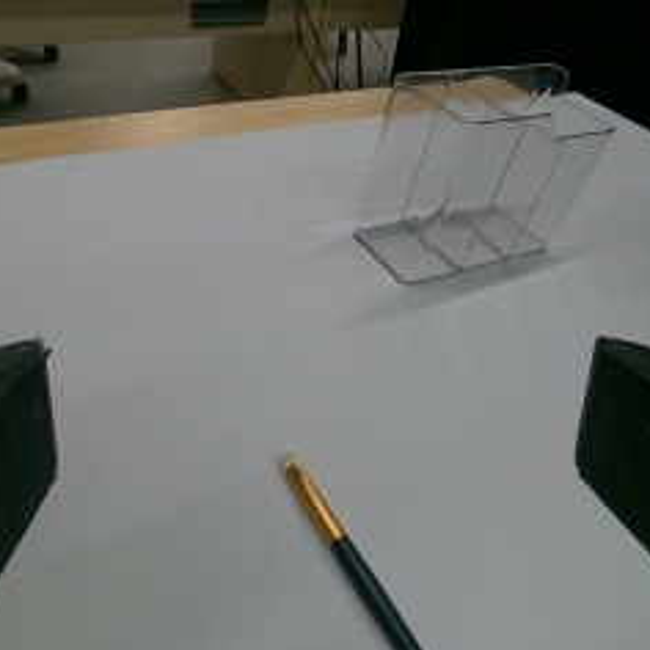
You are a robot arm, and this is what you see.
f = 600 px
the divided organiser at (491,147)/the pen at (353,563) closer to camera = the pen
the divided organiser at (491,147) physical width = 0.137 meters
